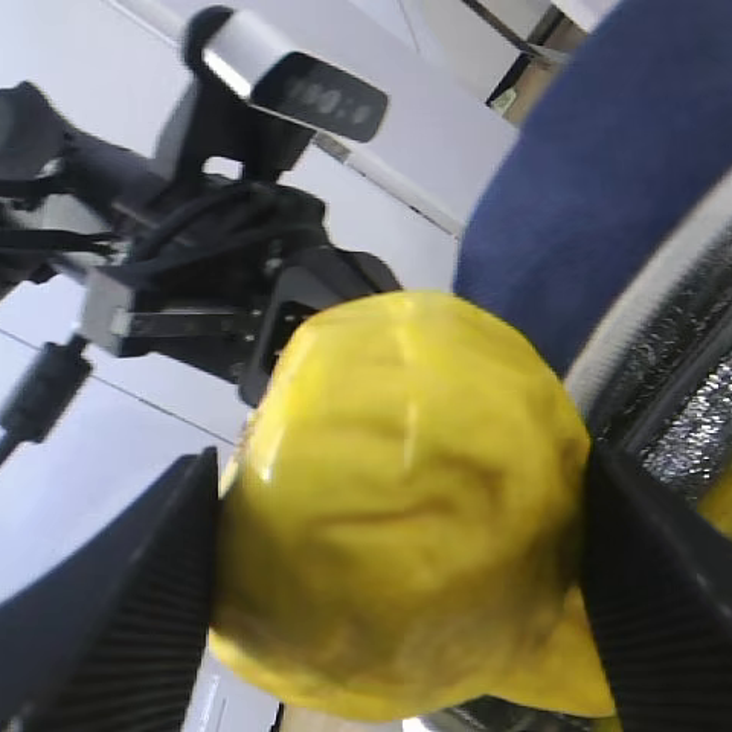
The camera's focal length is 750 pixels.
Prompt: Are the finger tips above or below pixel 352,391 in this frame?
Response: below

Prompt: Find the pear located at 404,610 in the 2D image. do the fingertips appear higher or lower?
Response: higher

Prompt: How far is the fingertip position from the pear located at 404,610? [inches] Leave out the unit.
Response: 0.9

